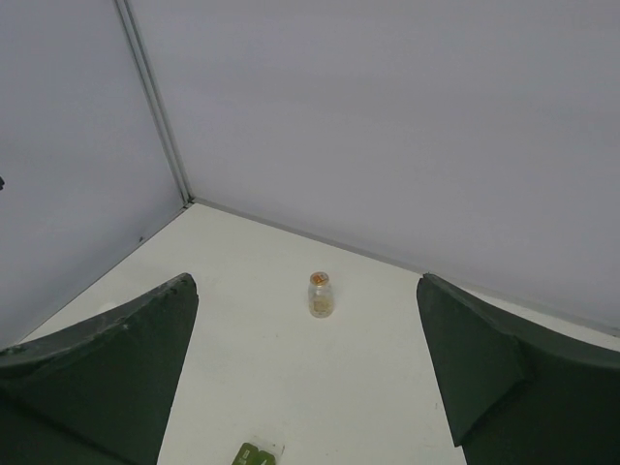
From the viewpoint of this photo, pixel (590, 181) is 61 cm away.
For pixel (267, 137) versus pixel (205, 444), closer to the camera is pixel (205, 444).
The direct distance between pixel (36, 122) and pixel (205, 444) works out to 73 cm.
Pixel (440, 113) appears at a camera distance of 66 cm.
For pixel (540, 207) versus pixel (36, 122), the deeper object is pixel (36, 122).
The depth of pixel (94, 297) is 87 cm.
